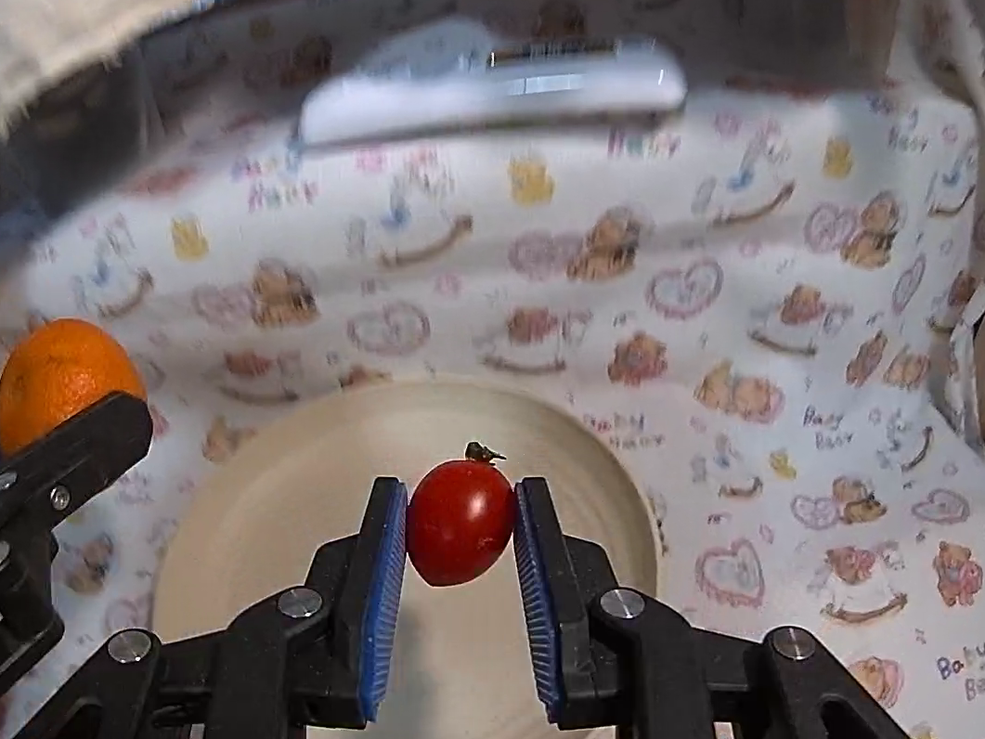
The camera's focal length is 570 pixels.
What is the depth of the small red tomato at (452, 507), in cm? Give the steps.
True span ≈ 2.4 cm
Edges: (429, 472), (491, 566)
Apparent span = √((491 - 429)² + (566 - 472)²) = 113 px
Depth = focal length × true span / apparent span = 570 × 2.4 / 113 = 12.1 cm
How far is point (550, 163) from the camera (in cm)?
19.0
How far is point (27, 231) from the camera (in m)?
0.222
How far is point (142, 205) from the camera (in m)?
0.205
